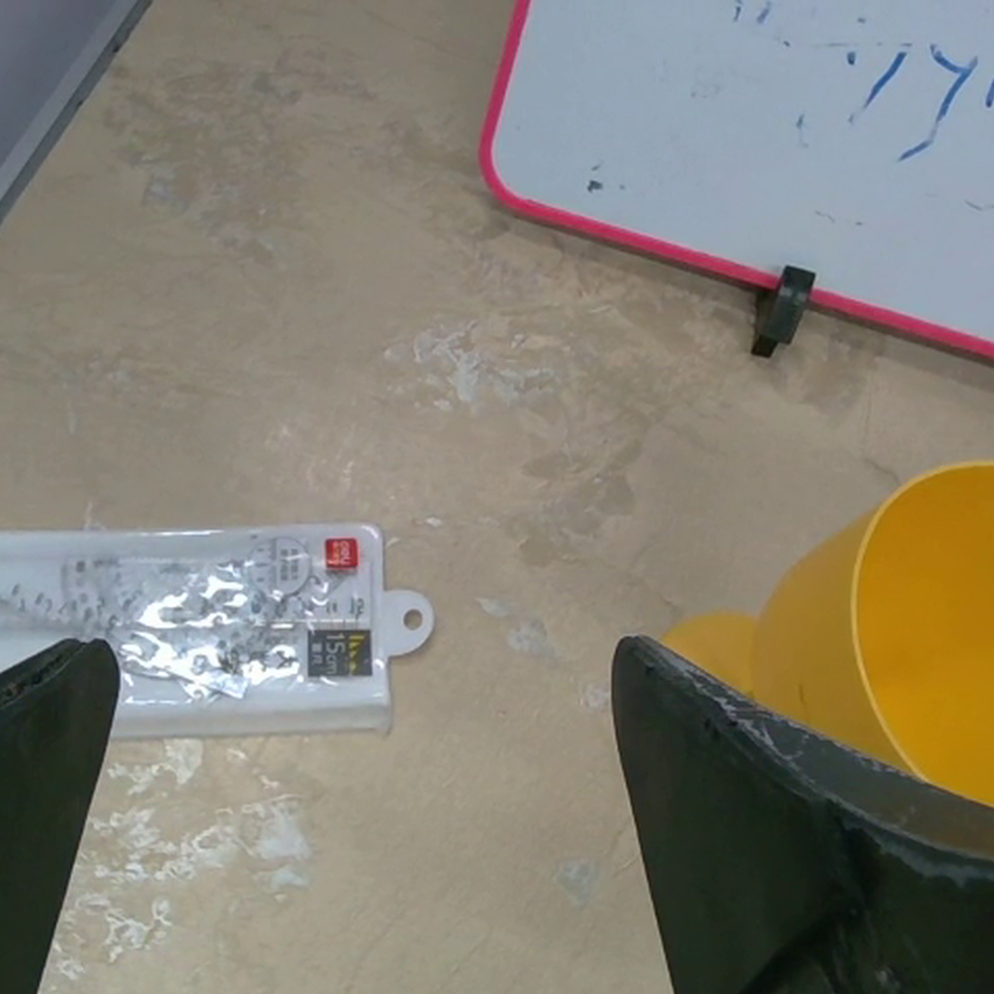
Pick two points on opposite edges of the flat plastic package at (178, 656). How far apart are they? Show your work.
Actual size ≈ 8.1 cm
Endpoints: (175, 531), (180, 736)
Size in the image = sqrt((180 - 175)^2 + (736 - 531)^2) = 205 px
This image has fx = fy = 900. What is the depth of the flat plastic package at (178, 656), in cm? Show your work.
Distance from the camera = focal length * actual size / size in the image = 900 * 8.1 / 205 = 35.6 cm
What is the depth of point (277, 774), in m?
0.337
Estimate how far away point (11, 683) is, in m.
0.117
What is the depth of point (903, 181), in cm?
35.5
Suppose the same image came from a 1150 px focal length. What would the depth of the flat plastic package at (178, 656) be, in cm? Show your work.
Distance from the camera = focal length * actual size / size in the image = 1150 * 8.1 / 205 = 45.4 cm
